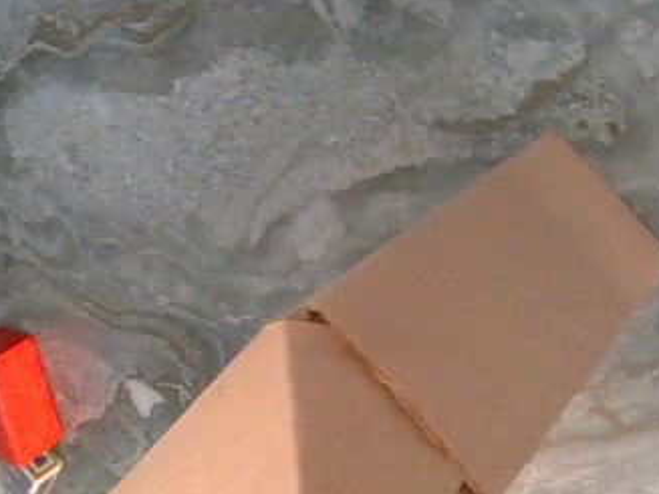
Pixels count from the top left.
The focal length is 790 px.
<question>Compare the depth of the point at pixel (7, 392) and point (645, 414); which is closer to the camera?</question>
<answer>point (645, 414)</answer>
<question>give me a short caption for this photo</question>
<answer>cardboard flap on a marbled surface</answer>
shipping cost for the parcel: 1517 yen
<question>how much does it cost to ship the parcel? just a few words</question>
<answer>1517 yen</answer>
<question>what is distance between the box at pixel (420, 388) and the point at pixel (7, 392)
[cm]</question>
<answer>roughly 29cm</answer>
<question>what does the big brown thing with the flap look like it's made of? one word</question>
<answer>cardboard</answer>
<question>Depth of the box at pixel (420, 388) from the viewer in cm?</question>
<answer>roughly 12cm</answer>
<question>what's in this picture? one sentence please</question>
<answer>part of an open cardboard box with a flap sticking out sits on a grey-green marbled surface, with a bright red object at the left edge.</answer>
